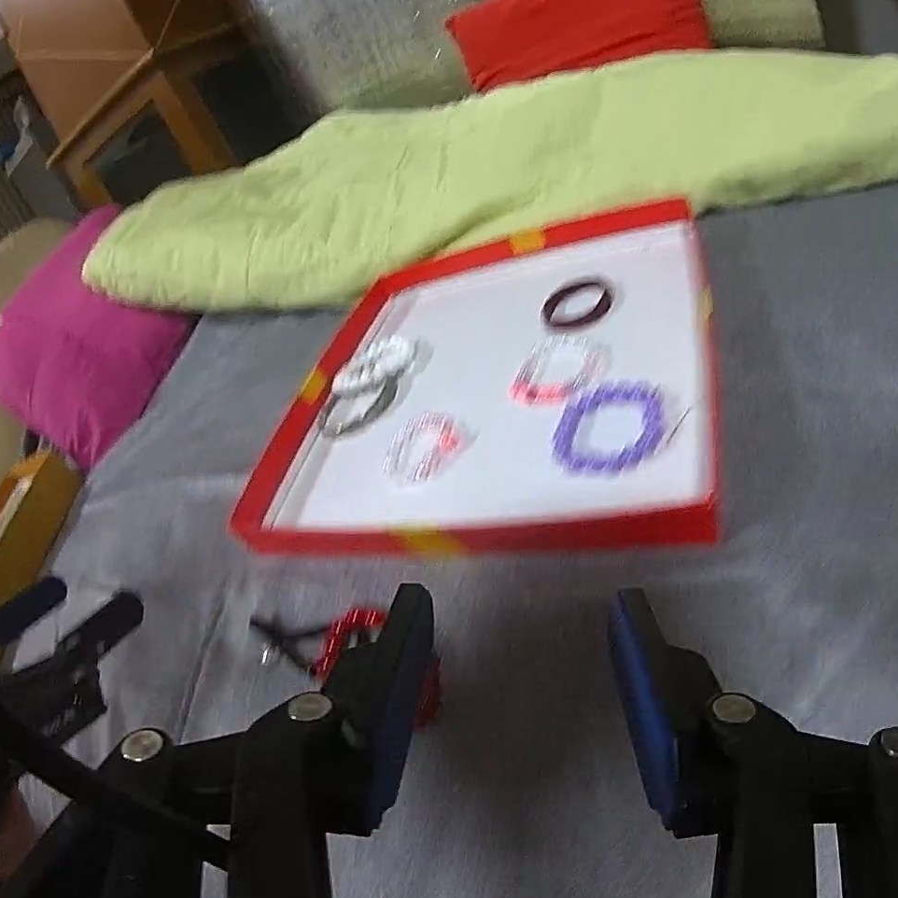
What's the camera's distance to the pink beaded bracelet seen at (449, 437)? Depth: 0.326 m.
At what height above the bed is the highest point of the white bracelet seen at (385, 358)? Its top is 0.016 m up.
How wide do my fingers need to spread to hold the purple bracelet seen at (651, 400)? Around 0.057 m across.
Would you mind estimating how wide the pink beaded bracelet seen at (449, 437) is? Close to 0.049 m.
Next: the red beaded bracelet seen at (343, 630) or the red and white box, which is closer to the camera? Looks like the red beaded bracelet.
